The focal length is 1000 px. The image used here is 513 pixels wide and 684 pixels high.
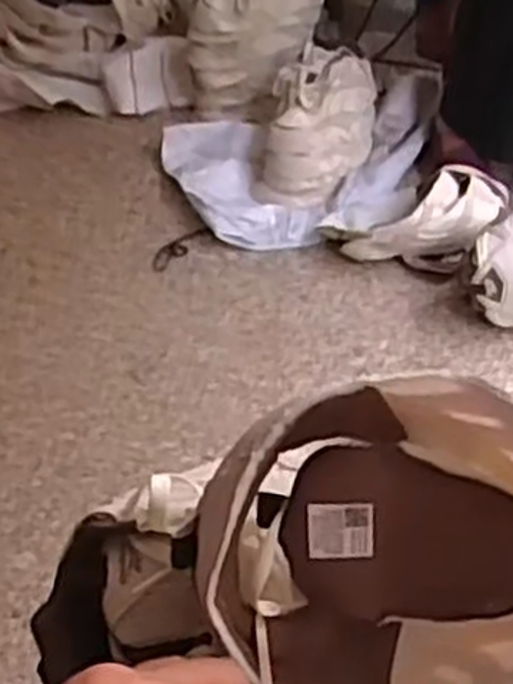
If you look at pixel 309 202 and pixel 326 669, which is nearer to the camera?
pixel 326 669

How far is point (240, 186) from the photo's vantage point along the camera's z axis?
5.199 feet

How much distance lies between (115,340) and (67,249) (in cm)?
22.6

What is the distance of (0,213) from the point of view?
1615 mm

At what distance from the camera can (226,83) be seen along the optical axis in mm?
1713

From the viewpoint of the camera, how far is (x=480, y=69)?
4.873 ft

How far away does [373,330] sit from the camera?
1.33 metres

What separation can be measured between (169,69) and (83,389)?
0.75 m

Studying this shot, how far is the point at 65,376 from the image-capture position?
4.345ft

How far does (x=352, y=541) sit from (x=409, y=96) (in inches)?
53.14

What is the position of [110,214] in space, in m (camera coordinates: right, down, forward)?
(-0.214, -0.185, 1.589)

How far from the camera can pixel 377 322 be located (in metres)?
1.34

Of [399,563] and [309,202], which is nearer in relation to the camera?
[399,563]

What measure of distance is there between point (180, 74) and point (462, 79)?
517 mm

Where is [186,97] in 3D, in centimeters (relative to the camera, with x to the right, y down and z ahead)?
(-11.3, -41.0, 182.2)

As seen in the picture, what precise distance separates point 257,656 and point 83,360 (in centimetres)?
97.9

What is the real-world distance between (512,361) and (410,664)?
2.966 ft

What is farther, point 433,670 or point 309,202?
point 309,202

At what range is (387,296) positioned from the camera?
137.9 cm

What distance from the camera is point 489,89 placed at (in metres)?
1.49

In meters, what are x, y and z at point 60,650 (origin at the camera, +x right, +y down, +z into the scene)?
(-0.092, 0.144, 0.467)
